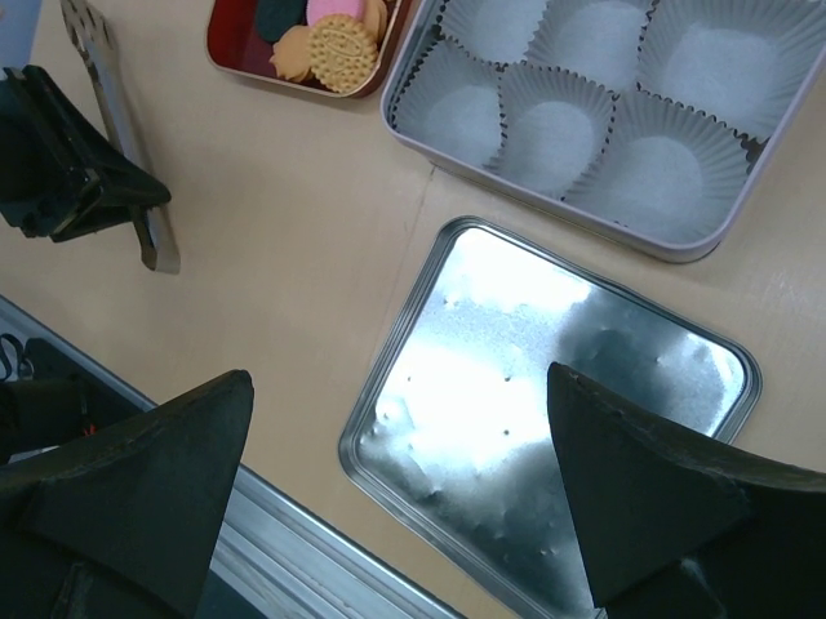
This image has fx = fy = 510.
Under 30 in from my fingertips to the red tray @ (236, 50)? Yep
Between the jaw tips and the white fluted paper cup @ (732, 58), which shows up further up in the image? In the image, the white fluted paper cup @ (732, 58) appears further up.
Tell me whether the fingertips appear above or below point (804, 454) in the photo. In the photo, the fingertips are above point (804, 454).
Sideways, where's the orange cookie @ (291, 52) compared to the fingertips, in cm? Around 7.9 cm to the left.
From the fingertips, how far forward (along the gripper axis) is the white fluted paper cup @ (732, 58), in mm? It's 169 mm.
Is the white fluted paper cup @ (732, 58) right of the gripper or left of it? Going by the photo, right.
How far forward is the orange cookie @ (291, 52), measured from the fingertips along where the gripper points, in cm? Approximately 28.2 cm.
